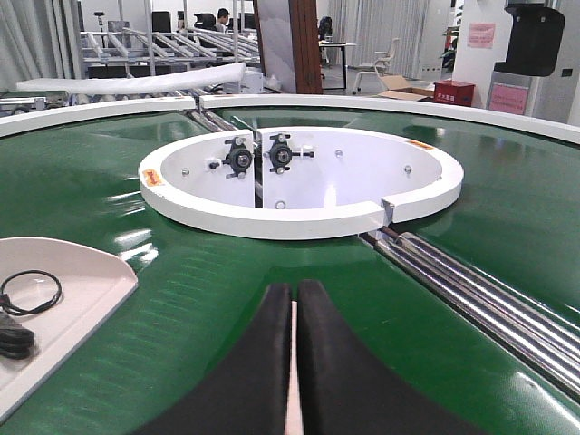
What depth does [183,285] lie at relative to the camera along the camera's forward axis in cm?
55.3

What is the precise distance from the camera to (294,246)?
0.649 meters

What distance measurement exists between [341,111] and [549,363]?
1.323 meters

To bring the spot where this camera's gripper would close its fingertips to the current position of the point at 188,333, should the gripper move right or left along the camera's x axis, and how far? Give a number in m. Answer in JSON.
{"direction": "left", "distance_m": 0.107}

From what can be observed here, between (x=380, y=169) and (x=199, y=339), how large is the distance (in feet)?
2.521

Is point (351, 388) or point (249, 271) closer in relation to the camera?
point (351, 388)

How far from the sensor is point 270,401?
6.7 cm

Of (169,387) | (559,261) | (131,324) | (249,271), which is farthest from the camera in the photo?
(559,261)

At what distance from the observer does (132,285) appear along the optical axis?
543 mm

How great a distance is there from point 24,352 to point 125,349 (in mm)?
89

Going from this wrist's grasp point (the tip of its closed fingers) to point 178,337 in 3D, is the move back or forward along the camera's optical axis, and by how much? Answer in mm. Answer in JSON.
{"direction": "forward", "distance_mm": 343}

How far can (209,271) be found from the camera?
582mm

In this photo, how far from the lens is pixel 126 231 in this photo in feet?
2.245

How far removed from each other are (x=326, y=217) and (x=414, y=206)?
0.161 m

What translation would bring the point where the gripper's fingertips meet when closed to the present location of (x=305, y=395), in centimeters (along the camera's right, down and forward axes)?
(0.3, 1.0, -2.6)

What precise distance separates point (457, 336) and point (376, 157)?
703 millimetres

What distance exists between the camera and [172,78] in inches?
77.34

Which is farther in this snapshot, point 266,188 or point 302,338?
point 266,188

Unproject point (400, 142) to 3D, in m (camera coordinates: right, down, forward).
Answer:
(0.262, -0.146, 1.078)

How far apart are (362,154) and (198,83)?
1.068 metres

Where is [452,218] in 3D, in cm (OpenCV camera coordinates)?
(27.3, 2.6, 76.2)

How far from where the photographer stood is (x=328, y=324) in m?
0.094

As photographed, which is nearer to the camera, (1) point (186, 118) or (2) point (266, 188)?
(2) point (266, 188)

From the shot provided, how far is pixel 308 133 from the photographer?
3.867 ft

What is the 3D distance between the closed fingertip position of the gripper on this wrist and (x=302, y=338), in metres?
0.020

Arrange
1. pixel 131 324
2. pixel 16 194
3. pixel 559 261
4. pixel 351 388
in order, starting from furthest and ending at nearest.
pixel 16 194
pixel 559 261
pixel 131 324
pixel 351 388

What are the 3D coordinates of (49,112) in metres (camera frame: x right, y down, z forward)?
(-0.686, -0.258, 1.282)
